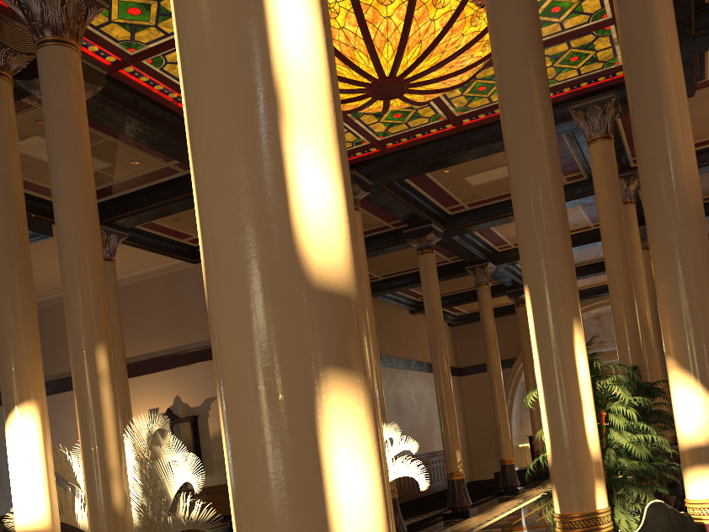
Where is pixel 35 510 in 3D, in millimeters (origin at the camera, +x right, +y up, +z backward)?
(-2751, -2119, -6378)

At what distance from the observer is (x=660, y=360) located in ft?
53.4

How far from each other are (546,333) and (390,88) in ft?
16.2

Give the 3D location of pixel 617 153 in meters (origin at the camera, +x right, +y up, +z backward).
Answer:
(4.57, 1.96, -13.09)

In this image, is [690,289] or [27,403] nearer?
[690,289]

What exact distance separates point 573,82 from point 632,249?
3954mm

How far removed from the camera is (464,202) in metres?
15.0

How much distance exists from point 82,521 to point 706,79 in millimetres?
9990

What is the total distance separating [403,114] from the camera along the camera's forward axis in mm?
10945

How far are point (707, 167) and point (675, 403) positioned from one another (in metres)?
10.8

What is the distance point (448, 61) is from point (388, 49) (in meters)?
0.77

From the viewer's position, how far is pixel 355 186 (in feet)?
39.1

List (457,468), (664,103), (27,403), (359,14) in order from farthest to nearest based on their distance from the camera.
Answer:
1. (457,468)
2. (359,14)
3. (27,403)
4. (664,103)

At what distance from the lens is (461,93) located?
1055 centimetres

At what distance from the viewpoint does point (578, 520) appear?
429 cm

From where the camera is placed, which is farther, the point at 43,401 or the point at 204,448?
the point at 204,448

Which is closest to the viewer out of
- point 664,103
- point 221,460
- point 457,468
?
point 664,103

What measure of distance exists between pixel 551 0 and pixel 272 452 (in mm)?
8277

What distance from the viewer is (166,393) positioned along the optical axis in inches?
647

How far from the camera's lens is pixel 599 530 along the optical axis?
4.27m

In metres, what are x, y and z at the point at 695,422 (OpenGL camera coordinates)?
(2.04, -0.91, -4.13)

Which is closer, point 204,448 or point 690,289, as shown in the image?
point 690,289

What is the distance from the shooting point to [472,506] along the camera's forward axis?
15841mm
